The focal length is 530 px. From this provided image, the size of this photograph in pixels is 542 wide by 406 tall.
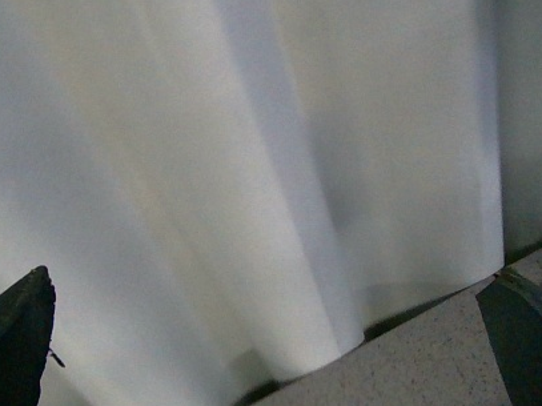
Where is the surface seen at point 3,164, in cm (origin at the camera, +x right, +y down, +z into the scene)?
(-14.0, -2.0, 26.4)

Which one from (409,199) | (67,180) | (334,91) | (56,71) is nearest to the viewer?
(56,71)

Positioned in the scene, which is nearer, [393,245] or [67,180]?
[67,180]

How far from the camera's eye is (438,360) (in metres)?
0.435

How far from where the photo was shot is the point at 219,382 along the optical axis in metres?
0.448

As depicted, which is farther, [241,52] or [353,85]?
[353,85]

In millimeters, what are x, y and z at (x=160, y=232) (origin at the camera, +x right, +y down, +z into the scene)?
(-73, 19, 344)

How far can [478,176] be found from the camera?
1.324 feet

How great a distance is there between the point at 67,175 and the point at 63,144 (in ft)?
0.062

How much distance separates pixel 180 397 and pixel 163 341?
6.3cm

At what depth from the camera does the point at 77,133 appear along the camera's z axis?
0.284 meters

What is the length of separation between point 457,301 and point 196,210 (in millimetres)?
255

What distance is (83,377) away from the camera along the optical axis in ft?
1.220

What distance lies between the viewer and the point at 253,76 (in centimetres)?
28.1

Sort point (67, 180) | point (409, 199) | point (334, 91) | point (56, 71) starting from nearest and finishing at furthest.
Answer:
point (56, 71) < point (67, 180) < point (334, 91) < point (409, 199)

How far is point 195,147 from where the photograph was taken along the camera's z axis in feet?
0.992

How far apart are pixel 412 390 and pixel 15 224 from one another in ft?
1.024

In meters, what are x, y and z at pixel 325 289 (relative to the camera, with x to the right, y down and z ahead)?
(0.039, 0.063, 0.402)

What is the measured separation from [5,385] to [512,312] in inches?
3.35

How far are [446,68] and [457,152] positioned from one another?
70 mm

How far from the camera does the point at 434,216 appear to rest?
43.4 cm

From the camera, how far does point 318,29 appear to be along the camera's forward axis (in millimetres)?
312

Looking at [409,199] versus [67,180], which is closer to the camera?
[67,180]
